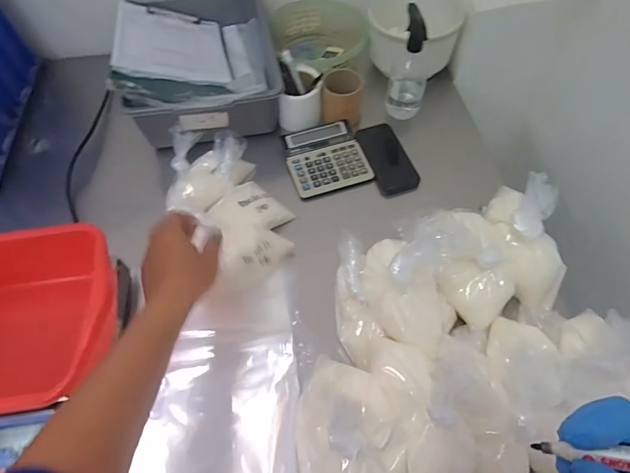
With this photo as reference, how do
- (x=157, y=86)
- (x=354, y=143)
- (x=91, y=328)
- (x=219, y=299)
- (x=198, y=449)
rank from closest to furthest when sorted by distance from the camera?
1. (x=91, y=328)
2. (x=198, y=449)
3. (x=219, y=299)
4. (x=157, y=86)
5. (x=354, y=143)

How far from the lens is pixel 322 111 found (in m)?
0.830

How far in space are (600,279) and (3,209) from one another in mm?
1268

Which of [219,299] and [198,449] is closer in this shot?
[198,449]

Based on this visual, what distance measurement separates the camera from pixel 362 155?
787mm

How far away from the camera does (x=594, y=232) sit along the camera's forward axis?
2.639ft

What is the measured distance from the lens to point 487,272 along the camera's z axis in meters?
0.533

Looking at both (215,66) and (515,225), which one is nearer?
(515,225)

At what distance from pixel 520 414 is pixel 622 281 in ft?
1.604

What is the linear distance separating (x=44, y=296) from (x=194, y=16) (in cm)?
75.0

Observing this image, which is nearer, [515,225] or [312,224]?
[515,225]

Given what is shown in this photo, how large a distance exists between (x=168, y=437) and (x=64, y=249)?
360 mm

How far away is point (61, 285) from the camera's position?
2.113ft

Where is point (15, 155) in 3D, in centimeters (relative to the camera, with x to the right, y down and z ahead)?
(-64.3, -17.5, 83.3)

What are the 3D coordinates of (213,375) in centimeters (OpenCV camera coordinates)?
(-14.9, 20.4, 57.0)

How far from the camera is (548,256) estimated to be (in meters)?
0.564

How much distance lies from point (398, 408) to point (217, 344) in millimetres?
282

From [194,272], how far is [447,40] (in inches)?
30.31

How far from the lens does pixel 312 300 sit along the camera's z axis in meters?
0.646

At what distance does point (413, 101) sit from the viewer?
33.39 inches

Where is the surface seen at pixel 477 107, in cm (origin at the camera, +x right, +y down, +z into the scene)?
(42.1, -33.5, 100.8)

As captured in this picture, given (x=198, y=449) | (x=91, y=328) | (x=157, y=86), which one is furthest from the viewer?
(x=157, y=86)

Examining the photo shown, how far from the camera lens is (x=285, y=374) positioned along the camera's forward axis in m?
0.546
